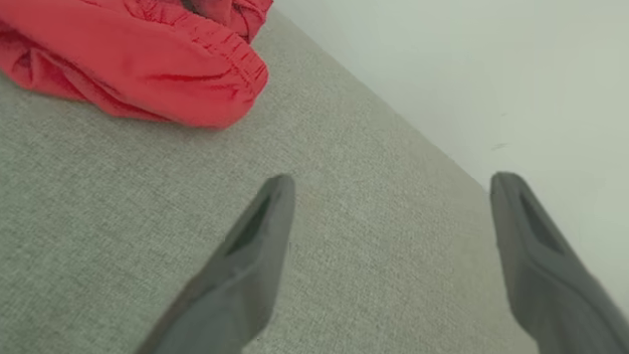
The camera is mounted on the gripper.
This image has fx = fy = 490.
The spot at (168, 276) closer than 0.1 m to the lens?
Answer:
No.
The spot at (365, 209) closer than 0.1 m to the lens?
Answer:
No.
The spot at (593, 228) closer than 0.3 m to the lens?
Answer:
No.
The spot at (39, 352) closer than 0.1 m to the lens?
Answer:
No.
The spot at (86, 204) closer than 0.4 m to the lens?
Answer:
Yes.
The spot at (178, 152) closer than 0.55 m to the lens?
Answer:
Yes.
